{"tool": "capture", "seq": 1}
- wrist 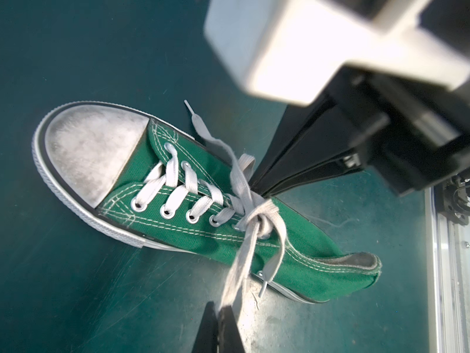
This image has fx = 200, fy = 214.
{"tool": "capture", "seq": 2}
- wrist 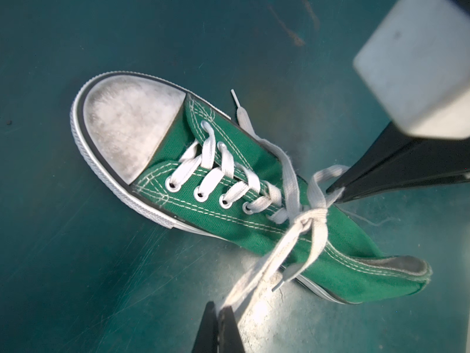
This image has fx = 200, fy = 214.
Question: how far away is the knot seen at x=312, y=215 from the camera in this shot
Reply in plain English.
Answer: Roughly 123 mm.

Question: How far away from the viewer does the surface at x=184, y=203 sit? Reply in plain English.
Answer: Depth: 118 mm.

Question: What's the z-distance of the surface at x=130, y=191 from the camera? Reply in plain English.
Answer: Around 111 mm.

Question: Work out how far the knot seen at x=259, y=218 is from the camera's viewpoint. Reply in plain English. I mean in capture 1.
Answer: Around 130 mm.

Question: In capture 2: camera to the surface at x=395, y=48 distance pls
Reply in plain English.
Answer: The surface at x=395, y=48 sits about 68 mm away.

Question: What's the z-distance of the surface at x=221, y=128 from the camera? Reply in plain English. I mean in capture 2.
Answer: The surface at x=221, y=128 sits about 140 mm away.

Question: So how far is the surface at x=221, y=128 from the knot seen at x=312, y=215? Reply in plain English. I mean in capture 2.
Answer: Just about 79 mm.

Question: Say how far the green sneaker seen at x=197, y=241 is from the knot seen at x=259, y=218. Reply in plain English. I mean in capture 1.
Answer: I'd say 43 mm.

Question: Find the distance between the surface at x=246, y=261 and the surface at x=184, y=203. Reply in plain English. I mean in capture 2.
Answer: About 83 mm apart.

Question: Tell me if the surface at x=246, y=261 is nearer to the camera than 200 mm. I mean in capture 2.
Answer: Yes.

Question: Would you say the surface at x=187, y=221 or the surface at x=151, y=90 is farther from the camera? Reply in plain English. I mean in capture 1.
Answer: The surface at x=151, y=90 is the farther one.

